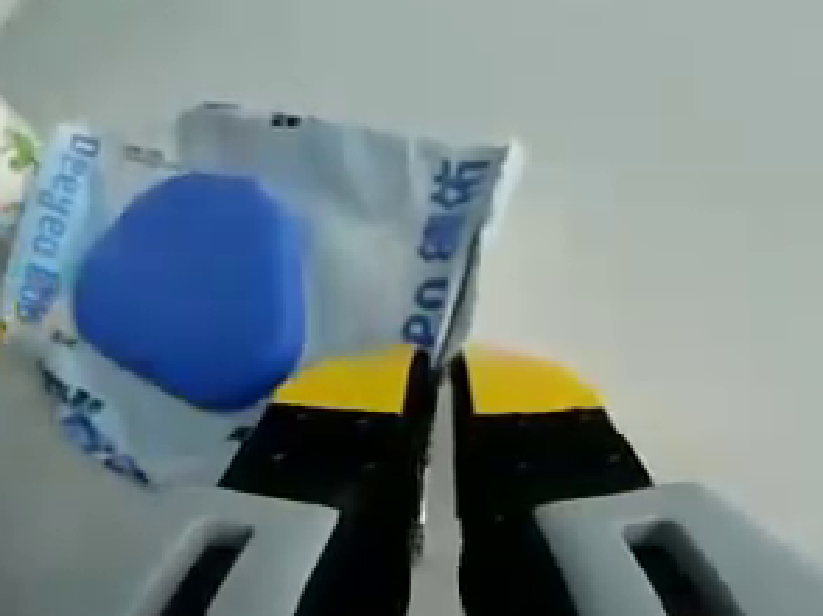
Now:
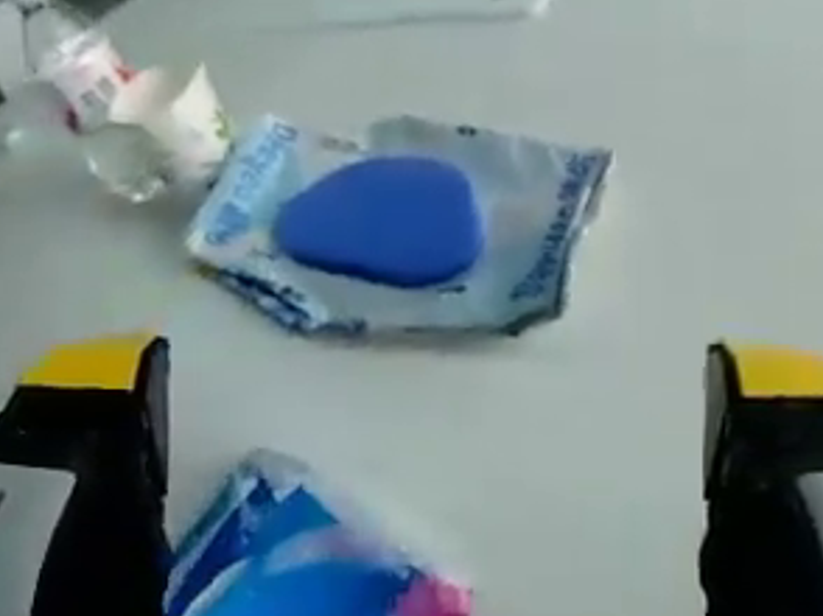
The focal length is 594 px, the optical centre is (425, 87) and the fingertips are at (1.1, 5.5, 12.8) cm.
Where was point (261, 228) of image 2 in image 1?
[67, 295]
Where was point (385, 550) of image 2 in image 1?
out of view
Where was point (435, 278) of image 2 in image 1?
[235, 392]
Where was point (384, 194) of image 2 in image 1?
[180, 242]
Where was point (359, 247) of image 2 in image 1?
[150, 334]
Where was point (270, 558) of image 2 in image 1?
out of view
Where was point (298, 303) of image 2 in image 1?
[92, 418]
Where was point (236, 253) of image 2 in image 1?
[43, 335]
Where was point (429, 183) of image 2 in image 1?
[231, 221]
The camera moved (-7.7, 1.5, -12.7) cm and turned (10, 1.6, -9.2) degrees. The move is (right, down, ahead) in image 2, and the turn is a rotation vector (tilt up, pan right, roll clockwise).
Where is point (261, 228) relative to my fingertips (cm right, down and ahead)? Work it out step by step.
In image 1: (67, 295)
Lens distortion: too large to triangulate
Estimated depth ≈ 30.7 cm
Right of the camera ≈ -8.9 cm
Down from the camera ≈ 7.6 cm
From the fingertips = (right, down, depth) - fingertips = (-8.9, 7.6, 30.7) - (1.1, 5.5, 12.8) = (-10.0, 2.1, 17.9) cm
Between the fingers? no
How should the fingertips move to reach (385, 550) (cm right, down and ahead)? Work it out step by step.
In image 1: out of view, so can't triangulate
Estimated depth ≈ 14.1 cm
Right of the camera ≈ -1.2 cm
Down from the camera ≈ 14.2 cm
From the fingertips = (right, down, depth) - fingertips = (-1.2, 14.2, 14.1) - (1.1, 5.5, 12.8) = (-2.3, 8.7, 1.3) cm
Between the fingers? no
